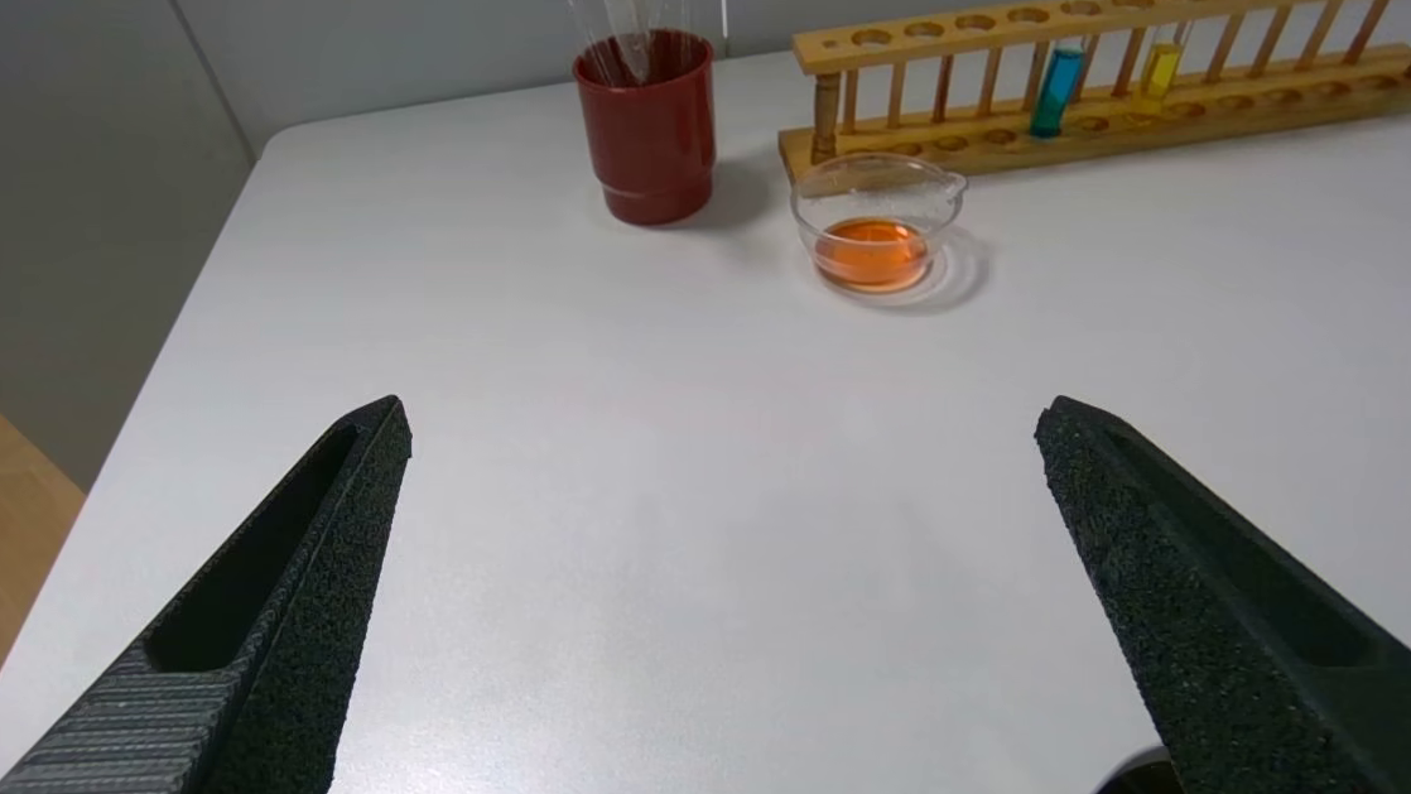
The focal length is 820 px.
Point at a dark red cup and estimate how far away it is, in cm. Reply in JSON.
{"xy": [651, 133], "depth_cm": 45.7}
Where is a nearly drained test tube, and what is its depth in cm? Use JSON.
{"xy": [1062, 76], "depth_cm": 47.6}
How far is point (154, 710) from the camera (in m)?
0.07
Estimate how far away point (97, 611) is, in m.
0.35
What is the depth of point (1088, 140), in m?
0.49
